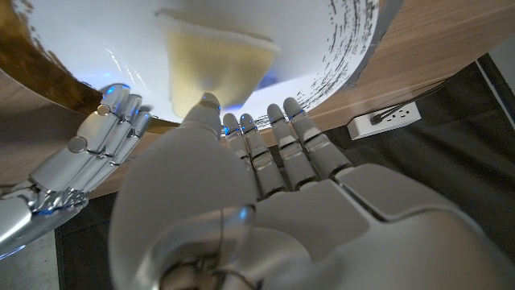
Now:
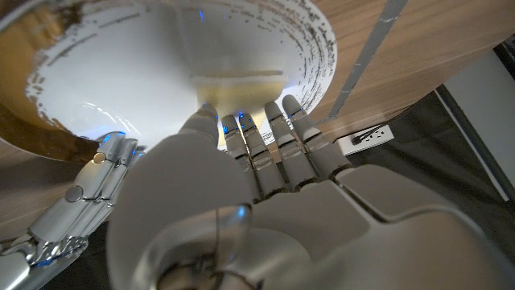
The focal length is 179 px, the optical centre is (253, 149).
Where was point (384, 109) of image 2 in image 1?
[412, 81]
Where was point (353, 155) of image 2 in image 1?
[372, 137]
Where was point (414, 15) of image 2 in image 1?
out of view
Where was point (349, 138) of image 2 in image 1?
[368, 117]
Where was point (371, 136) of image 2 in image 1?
[393, 115]
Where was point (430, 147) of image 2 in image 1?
[462, 131]
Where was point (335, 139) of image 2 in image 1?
[351, 118]
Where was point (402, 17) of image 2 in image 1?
out of view
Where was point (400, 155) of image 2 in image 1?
[425, 139]
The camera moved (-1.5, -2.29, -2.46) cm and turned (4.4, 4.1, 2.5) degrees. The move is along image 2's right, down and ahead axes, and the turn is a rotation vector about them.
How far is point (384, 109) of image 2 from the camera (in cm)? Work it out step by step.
Same point in image 1: (412, 81)
Lens distortion: small, but non-square pixels can throw off triangulation
Estimated depth ≈ 38.6 cm
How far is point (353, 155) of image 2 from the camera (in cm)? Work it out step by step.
Same point in image 1: (372, 137)
Lens distortion: small
Corrected for the turn = (372, 137) rotated by (-4.4, -4.1, -2.5) degrees = (354, 146)
Shift in y = 146 - 155 = -9 px, too small to triangulate
Estimated depth ≈ 57.7 cm
